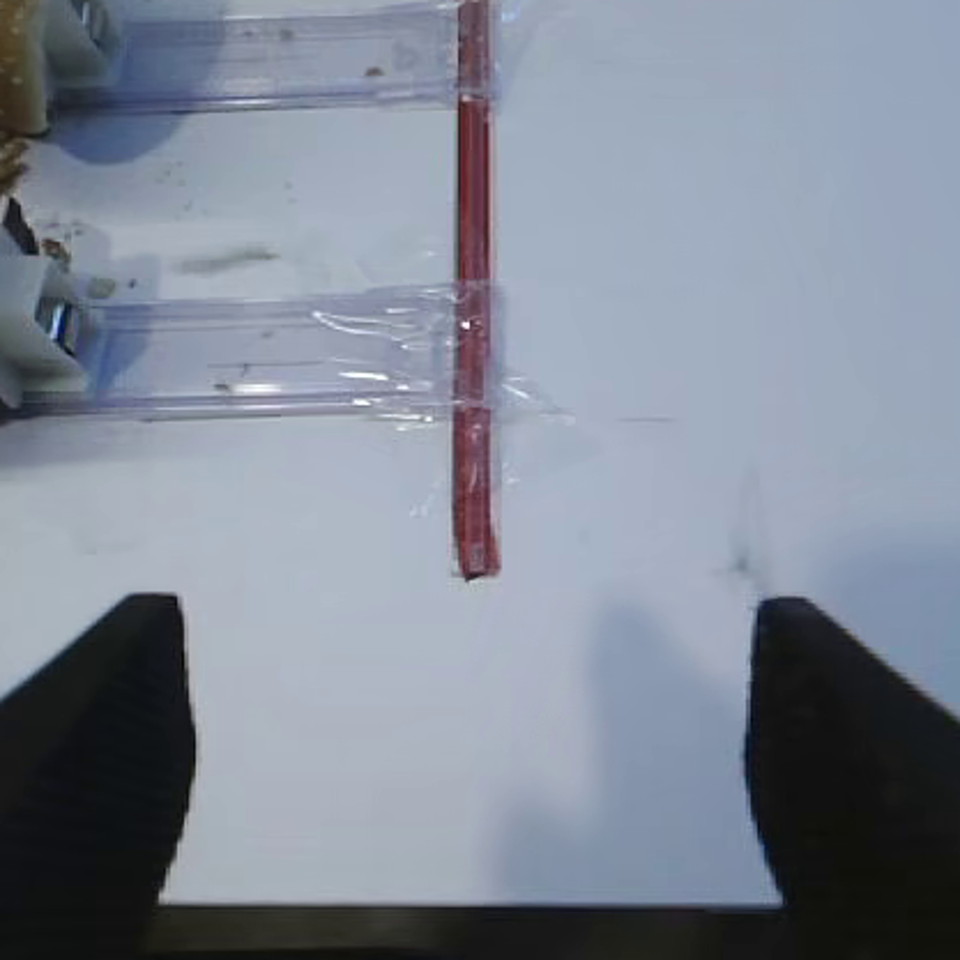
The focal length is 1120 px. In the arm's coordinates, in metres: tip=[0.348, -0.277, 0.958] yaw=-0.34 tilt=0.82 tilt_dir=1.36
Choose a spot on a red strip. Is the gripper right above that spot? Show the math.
Red strip: at (477, 551)
Spot straight below the gripper: (554, 800)
Offset right in the picture: about -0.019 m
Offset up in the picture: about 0.061 m
Picture right, in the arm's axes = (cos(yaw), sin(yaw)) = (cos(-0.34), sin(-0.34)) = (0.943, -0.333)
Picture up, in the arm's axes = (-sin(yaw), cos(yaw)) = (0.333, 0.943)
Move = offset right * picture right + offset up * picture up = -0.019 * (0.943, -0.333) + 0.061 * (0.333, 0.943) = (0.002, 0.064) m
Target = tip + move = (0.348, -0.277) + (0.002, 0.064) = (0.350, -0.213) m
Length of the move = sqrt(0.002^2 + 0.064^2) = 0.064 m
Lined up (within 0.02 m)? 0.064 >= 0.02, so no
